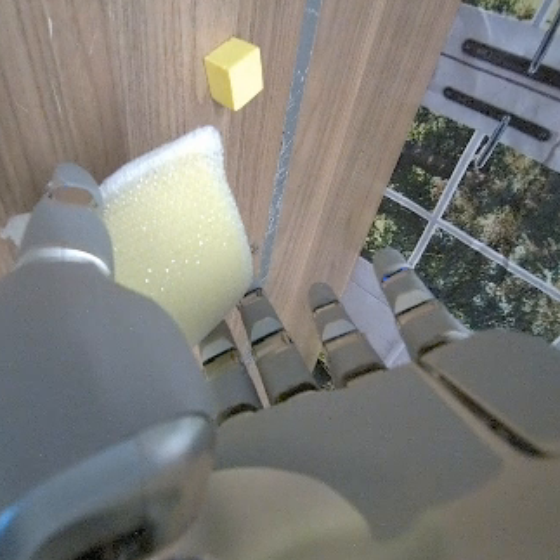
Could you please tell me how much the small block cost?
I'm sorry, but the photo doesn't show what the block cost.
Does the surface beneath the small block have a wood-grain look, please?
Yes, it has a wood-grain look.
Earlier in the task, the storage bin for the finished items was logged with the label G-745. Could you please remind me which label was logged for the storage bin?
The storage bin was logged with the label G-745.
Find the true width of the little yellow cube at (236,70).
around 3.5 centimetres
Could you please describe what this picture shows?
A grey robotic hand is holding a pale yellow, sponge-like pad with a white edge over a wood-grain surface, with a small yellow block nearby and a window-like area with greenery to the right.
